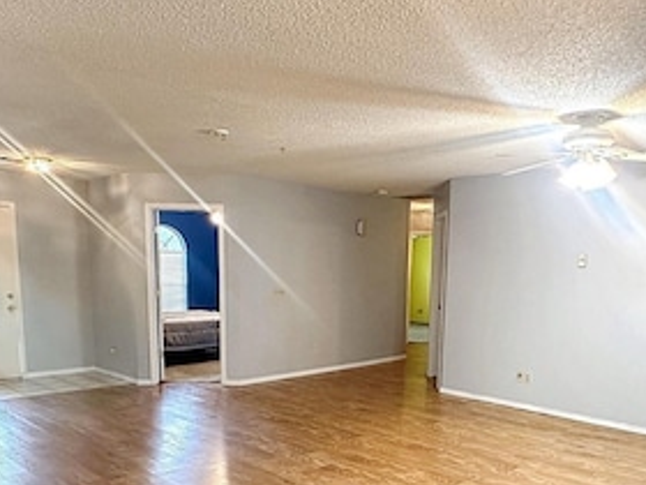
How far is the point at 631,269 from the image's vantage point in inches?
189

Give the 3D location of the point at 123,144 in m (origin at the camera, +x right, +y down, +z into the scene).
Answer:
(-1.56, -0.69, 5.10)

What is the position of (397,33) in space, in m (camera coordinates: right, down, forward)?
(0.32, -0.79, 2.54)

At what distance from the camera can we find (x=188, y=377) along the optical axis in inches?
275

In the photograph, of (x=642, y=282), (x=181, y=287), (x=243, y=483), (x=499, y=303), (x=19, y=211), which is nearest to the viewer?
(x=243, y=483)

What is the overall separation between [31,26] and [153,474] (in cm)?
257

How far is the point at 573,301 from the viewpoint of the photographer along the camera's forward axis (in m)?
5.17

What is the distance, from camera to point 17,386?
646 cm

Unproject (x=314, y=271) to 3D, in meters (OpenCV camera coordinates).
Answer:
(-0.06, 0.44, 7.31)

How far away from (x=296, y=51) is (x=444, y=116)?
1.26 meters

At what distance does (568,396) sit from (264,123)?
3573 millimetres

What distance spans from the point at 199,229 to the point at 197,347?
8.11 ft

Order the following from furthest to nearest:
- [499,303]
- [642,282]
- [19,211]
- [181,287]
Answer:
[181,287] → [19,211] → [499,303] → [642,282]

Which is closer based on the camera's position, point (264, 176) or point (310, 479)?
point (310, 479)

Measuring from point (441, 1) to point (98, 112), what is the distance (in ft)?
8.32

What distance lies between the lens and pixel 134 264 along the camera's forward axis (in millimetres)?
6792

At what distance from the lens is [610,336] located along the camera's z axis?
16.0ft

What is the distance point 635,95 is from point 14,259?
6.45 m

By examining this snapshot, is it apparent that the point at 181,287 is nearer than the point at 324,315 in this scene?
No

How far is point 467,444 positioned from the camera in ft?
14.2

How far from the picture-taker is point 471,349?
595cm

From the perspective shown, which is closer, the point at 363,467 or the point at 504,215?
the point at 363,467

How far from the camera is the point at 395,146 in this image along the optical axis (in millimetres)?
4712
